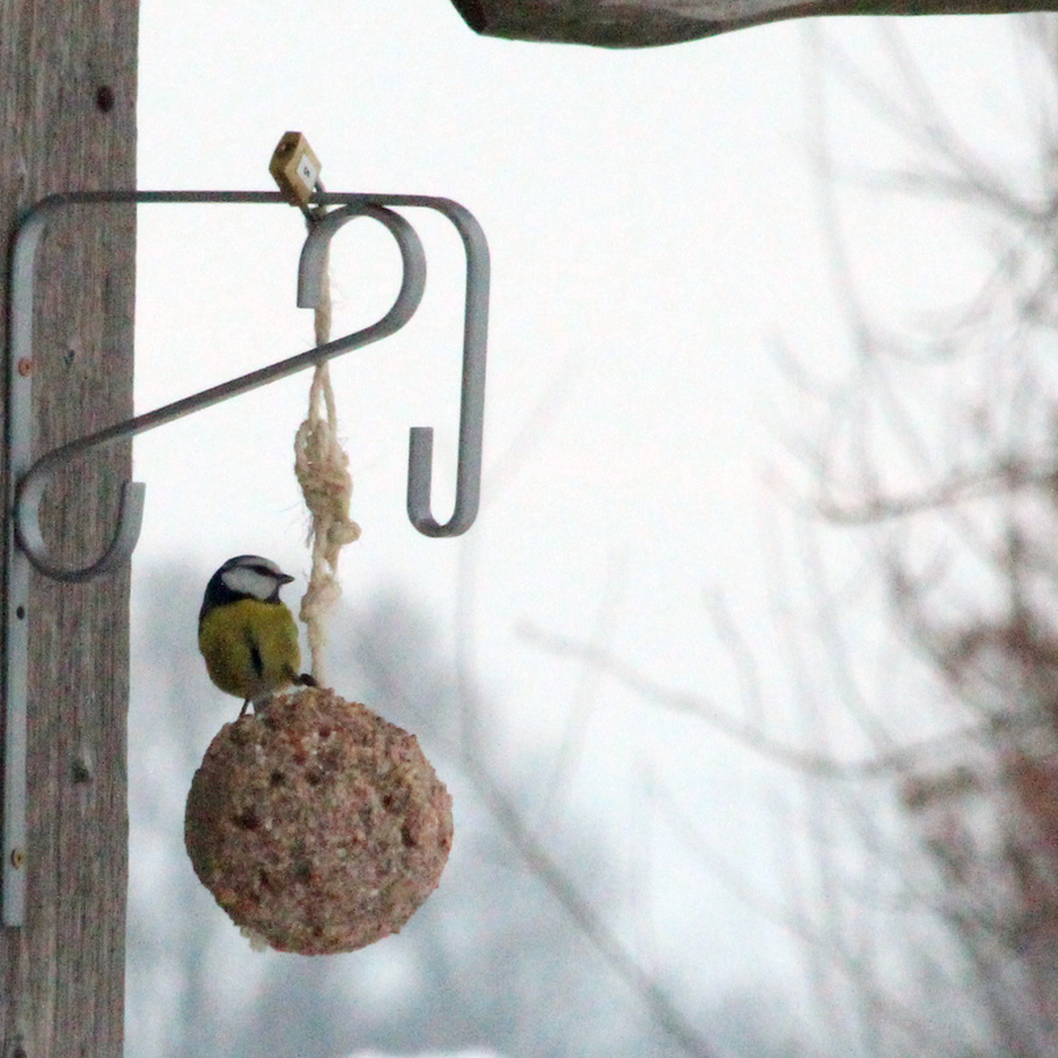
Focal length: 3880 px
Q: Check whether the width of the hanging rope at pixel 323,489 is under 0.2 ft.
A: Yes.
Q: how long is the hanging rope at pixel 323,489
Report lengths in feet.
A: 0.7
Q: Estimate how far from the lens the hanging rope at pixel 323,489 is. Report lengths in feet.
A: 6.6
